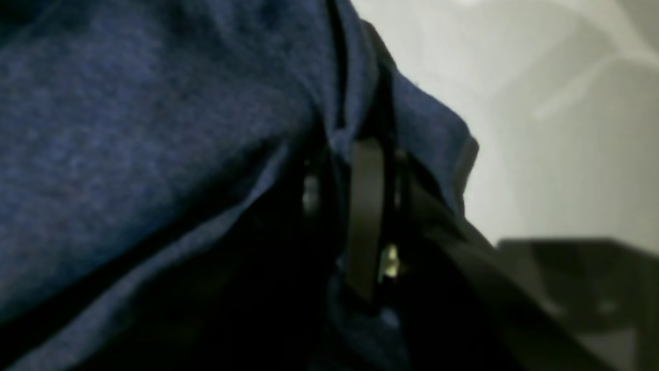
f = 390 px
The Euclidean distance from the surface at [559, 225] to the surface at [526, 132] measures twenty-five millimetres.
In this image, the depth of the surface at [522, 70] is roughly ninety-nine millimetres.
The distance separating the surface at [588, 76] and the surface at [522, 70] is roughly sixteen millimetres.
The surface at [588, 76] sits ninety-four millimetres from the camera.
